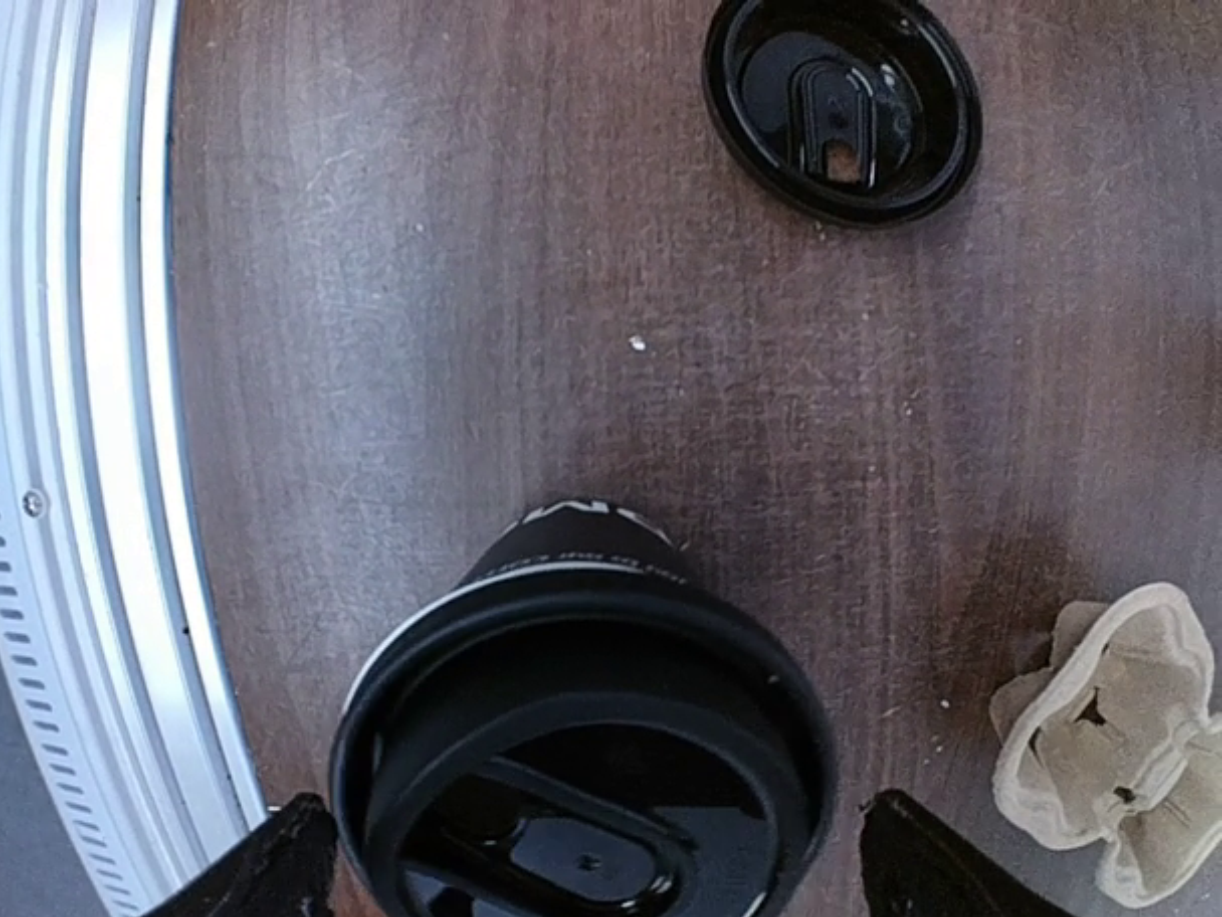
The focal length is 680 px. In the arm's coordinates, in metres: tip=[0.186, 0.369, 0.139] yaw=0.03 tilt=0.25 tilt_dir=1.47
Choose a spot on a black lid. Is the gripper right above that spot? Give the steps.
Black lid: at (845, 105)
Going straight down, the gripper lands at: (599, 834)
Offset right in the picture: about 0.086 m
Offset up in the picture: about 0.152 m
Picture right, in the arm's axes = (cos(yaw), sin(yaw)) = (cos(0.03), sin(0.03)) = (1.000, 0.030)
Picture up, in the arm's axes = (-sin(yaw), cos(yaw)) = (-0.030, 1.000)
Move = offset right * picture right + offset up * picture up = 0.086 * (1.000, 0.030) + 0.152 * (-0.030, 1.000) = (0.081, 0.155) m
Target = tip + move = (0.186, 0.369) + (0.081, 0.155) = (0.267, 0.524) m
Length of the move = sqrt(0.081^2 + 0.155^2) = 0.175 m
Lined up (within 0.02 m)? 0.175 >= 0.02, so no
